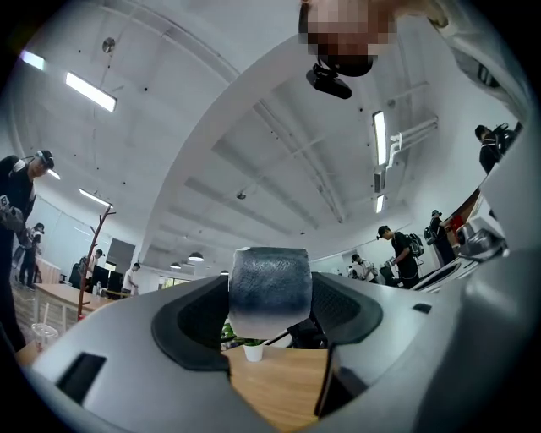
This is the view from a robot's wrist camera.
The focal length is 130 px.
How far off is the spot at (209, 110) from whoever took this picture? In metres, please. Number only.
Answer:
0.668
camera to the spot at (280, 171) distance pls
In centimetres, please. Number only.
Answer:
293.4
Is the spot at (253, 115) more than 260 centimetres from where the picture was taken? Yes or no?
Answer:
no
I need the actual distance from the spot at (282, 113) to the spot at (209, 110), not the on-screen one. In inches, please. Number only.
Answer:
60.8
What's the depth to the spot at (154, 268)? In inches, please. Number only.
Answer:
172.8
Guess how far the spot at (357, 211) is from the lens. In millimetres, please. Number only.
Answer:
4666
